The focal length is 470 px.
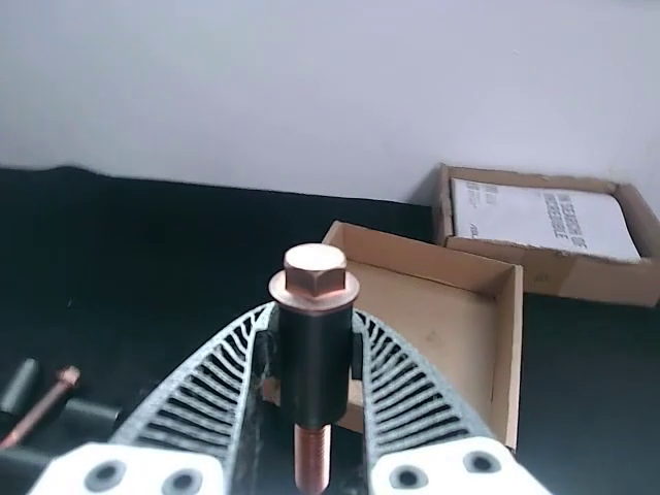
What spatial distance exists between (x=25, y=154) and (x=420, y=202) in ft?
1.507

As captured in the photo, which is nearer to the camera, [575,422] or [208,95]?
[575,422]

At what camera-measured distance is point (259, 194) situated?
52.5cm

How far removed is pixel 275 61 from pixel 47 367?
1.044 ft

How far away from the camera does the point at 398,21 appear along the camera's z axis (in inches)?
15.67

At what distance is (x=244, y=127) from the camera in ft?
1.585

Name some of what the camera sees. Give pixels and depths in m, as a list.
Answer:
- box (433, 303): 0.392 m

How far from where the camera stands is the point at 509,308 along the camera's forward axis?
1.152 feet

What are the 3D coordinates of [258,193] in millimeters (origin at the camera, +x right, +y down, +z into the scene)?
(-76, -54, 527)

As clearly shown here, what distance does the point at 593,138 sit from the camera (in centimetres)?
42.9

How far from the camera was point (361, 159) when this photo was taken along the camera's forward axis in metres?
0.485

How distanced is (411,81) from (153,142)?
0.927 ft

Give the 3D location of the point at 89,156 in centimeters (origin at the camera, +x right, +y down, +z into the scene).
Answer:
(-27.0, -9.8, 53.7)

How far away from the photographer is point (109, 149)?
1.725ft

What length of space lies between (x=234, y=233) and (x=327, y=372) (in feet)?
1.188

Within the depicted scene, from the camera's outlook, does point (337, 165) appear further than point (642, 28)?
Yes

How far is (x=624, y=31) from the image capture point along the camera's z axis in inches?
14.65
